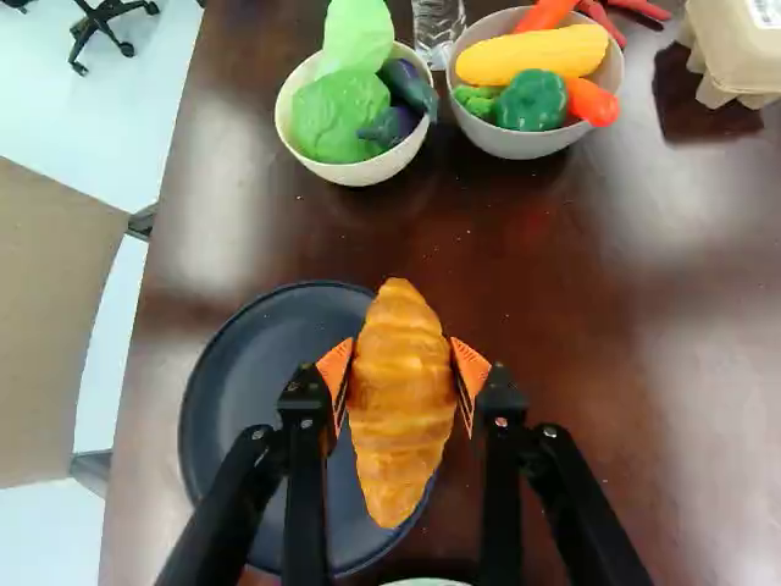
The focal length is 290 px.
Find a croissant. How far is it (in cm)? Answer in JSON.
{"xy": [402, 421], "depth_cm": 15.4}
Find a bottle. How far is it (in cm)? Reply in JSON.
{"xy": [436, 26], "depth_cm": 36.3}
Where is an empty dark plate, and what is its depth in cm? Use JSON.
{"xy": [251, 354], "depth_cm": 30.3}
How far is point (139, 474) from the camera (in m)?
0.29
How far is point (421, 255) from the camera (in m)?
0.31
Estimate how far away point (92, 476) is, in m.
0.46
